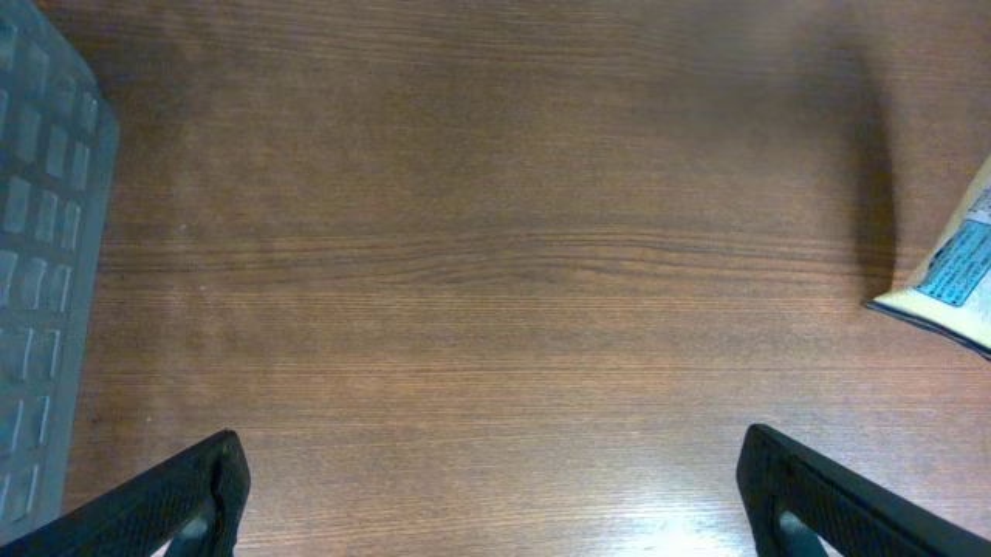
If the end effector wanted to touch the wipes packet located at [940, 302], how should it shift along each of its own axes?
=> Right 31.9 centimetres, down 10.0 centimetres, forward 24.4 centimetres.
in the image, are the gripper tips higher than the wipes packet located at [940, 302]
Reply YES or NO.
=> NO.
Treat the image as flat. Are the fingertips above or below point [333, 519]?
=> Above.
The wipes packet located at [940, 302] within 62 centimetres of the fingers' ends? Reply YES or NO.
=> YES.
